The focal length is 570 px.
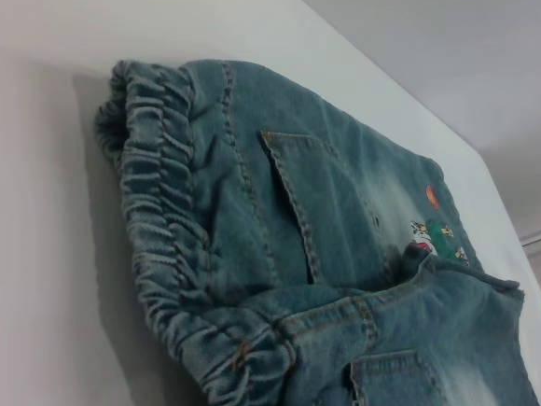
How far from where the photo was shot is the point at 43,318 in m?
0.192

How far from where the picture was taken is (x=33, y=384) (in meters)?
0.180

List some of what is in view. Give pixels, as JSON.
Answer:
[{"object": "gathered waist", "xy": [170, 226]}]

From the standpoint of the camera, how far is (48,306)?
19.5 cm

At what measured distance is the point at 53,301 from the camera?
0.198 metres

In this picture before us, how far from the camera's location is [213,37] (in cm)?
37.1

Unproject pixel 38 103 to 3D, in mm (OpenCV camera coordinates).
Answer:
(-93, -40, 229)

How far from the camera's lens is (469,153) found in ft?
2.981

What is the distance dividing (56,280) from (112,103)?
0.286ft

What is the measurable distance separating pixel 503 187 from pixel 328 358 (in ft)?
3.124

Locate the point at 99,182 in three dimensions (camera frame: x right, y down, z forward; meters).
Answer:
(-0.072, -0.009, 0.237)

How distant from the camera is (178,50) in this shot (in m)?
0.330

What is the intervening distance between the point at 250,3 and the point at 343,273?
228mm

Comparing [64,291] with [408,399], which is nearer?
[64,291]

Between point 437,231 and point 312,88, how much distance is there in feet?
0.674

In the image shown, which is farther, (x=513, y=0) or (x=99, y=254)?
(x=513, y=0)

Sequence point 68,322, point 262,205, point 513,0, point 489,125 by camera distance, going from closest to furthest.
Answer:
point 68,322 → point 262,205 → point 513,0 → point 489,125

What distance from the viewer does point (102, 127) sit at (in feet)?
0.812
